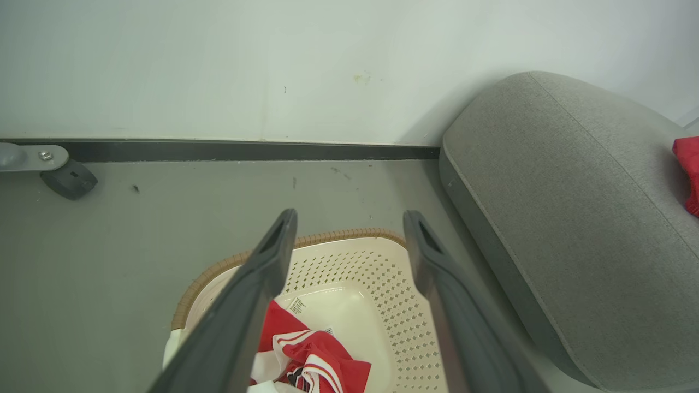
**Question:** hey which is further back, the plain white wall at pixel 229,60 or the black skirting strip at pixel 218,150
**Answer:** black skirting strip

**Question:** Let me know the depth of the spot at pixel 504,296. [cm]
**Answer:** 57.7

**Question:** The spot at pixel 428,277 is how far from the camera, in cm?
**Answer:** 8.7

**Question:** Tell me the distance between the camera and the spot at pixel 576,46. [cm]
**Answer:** 53.0

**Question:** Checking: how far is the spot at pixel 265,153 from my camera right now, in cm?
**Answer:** 52.6

